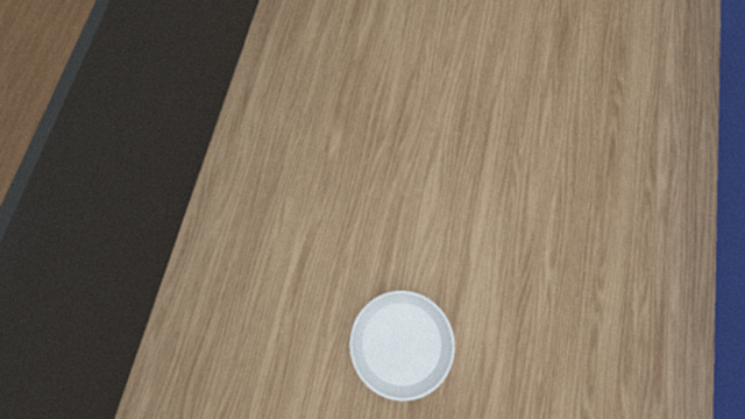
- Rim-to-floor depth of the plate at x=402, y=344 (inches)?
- about 0.7 in
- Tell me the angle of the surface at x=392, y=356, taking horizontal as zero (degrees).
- about 0°
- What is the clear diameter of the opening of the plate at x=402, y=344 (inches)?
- about 7.5 in
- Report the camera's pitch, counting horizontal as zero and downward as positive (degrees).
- about 75°
